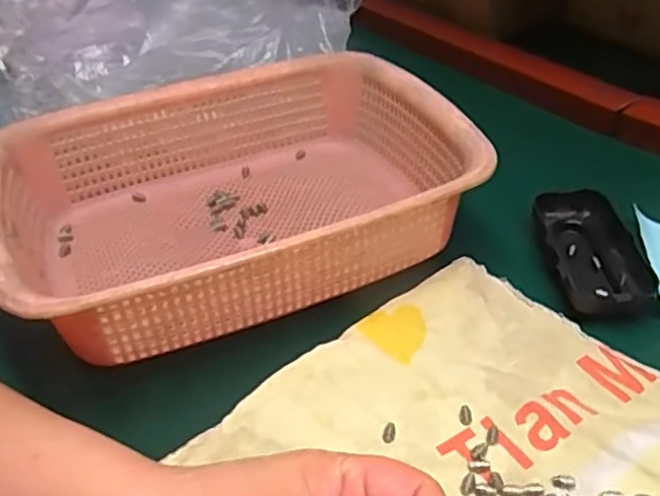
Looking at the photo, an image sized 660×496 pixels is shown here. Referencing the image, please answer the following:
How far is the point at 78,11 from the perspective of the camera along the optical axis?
2.336 feet

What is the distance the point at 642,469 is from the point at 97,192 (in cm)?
40.8

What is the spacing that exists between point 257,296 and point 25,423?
0.135 metres

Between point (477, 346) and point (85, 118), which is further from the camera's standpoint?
point (85, 118)

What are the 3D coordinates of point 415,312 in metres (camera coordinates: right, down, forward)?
(0.051, 0.038, 0.391)

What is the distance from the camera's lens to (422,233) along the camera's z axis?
398 mm

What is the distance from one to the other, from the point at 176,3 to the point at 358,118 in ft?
0.941

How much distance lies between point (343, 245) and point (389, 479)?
156mm

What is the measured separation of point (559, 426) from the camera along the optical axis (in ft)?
1.085

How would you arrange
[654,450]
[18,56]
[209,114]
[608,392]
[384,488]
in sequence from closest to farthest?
[384,488] < [654,450] < [608,392] < [209,114] < [18,56]

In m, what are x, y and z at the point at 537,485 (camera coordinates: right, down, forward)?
(0.098, 0.112, 0.306)

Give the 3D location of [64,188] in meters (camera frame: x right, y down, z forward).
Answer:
(-0.193, -0.043, 0.497)

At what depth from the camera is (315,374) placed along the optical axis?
13.87 inches

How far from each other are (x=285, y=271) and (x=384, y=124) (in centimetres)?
19.3

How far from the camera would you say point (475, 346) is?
1.243ft

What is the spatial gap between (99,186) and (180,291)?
0.201 metres

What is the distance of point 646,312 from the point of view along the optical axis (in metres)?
0.380

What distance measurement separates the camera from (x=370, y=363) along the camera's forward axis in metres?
0.363

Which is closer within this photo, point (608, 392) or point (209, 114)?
point (608, 392)

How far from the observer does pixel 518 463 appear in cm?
31.8

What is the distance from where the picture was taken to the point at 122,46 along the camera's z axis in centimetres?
72.0

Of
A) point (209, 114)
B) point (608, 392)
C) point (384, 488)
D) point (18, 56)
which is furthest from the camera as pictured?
point (18, 56)
